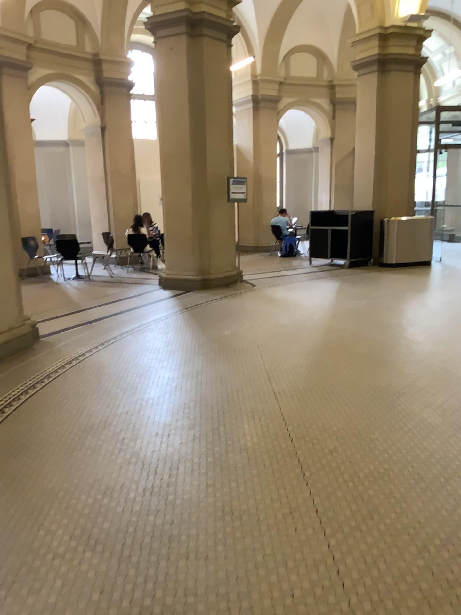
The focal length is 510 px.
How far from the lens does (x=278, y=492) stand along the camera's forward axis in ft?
8.37

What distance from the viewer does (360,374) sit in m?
4.22

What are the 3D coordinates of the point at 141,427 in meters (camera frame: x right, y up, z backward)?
(-0.58, -0.79, -3.32)

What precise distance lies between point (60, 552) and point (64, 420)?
4.59 feet

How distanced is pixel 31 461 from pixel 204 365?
1.90m

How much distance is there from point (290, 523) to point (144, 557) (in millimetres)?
658

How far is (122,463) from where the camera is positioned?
2.87 m

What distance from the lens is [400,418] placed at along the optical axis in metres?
3.38

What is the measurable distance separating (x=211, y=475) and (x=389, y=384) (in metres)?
1.87

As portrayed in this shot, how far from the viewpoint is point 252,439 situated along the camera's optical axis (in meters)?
3.12

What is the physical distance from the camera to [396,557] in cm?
208

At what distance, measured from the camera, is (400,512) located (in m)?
2.38

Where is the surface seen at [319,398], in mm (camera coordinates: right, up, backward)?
(638, -676, -3727)

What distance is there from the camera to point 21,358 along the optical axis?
4863mm

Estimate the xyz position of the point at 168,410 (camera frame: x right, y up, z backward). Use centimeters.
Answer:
(-44, -73, -359)

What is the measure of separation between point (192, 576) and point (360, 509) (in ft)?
2.83

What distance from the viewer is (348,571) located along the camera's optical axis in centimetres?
200
